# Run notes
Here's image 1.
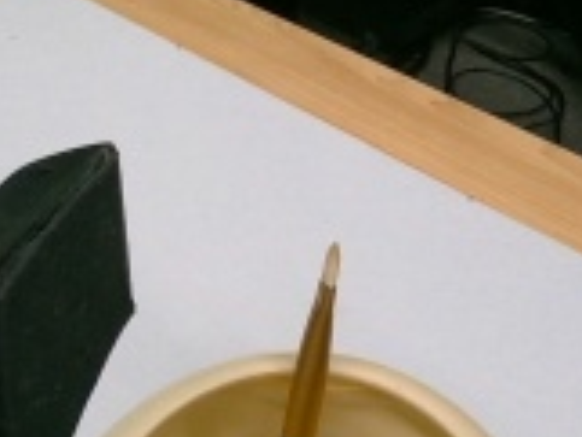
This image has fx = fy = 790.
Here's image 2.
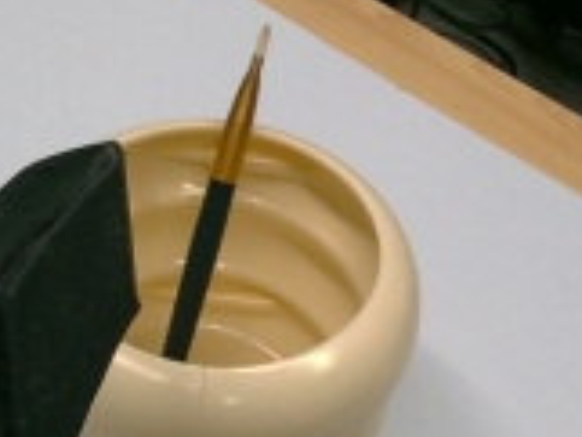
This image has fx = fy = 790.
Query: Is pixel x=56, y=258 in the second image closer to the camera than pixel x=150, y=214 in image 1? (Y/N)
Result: Y
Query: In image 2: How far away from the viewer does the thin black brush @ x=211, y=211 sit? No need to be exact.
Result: 0.21 metres
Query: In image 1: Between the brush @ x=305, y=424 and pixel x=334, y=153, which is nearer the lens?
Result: the brush @ x=305, y=424
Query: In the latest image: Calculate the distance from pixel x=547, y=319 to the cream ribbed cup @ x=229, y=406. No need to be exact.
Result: 0.19 metres
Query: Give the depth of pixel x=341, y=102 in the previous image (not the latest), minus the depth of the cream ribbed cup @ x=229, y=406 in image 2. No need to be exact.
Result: 0.30 metres
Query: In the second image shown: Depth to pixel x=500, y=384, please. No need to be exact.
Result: 0.29 metres
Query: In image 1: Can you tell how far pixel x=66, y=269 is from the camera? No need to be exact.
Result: 0.09 metres
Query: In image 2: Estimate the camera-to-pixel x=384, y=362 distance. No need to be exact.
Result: 0.18 metres
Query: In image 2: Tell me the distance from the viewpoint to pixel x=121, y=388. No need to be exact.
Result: 0.16 metres
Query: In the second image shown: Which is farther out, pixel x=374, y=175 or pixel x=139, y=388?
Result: pixel x=374, y=175
